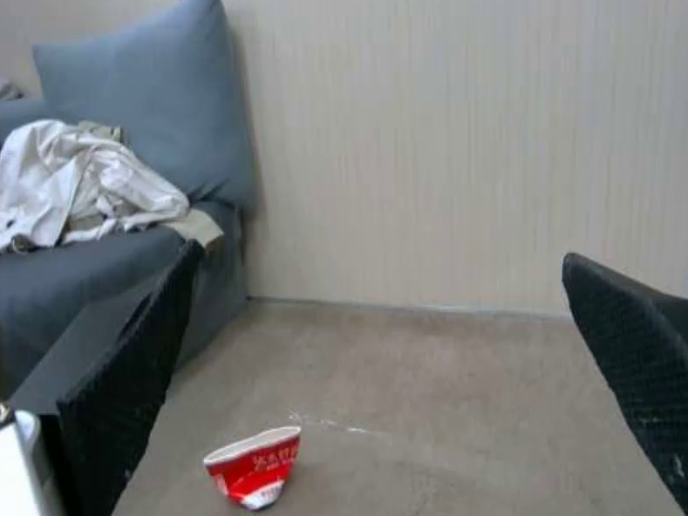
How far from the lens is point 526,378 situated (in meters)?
0.876

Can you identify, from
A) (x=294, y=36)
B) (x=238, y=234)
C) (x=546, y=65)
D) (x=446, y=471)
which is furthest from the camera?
(x=238, y=234)

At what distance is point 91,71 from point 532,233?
3.995 ft

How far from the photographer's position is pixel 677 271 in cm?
93.6

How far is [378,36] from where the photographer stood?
41.50 inches

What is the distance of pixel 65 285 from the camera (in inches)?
32.10

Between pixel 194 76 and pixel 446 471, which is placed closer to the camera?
pixel 446 471

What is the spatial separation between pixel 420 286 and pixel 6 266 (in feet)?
3.151

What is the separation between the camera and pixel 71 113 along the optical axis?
1.231 metres

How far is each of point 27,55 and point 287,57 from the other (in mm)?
1014

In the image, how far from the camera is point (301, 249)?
127.3 centimetres

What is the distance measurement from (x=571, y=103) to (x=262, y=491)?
0.876 m

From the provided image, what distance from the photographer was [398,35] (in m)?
1.037

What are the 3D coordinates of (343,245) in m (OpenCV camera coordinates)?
(-0.004, -0.026, 1.219)

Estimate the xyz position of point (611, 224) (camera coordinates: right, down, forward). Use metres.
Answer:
(0.614, -0.058, 0.963)

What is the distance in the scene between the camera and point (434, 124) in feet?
3.454

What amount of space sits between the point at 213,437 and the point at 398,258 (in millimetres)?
583

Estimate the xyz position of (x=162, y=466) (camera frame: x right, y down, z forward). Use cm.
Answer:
(-35.0, 30.3, 81.5)

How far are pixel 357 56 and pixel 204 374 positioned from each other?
0.710 meters

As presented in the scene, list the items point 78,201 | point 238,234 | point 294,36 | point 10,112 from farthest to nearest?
point 10,112
point 238,234
point 294,36
point 78,201

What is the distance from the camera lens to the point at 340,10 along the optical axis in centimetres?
107.3

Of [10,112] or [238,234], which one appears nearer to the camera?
[238,234]

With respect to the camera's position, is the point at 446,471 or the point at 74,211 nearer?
the point at 446,471
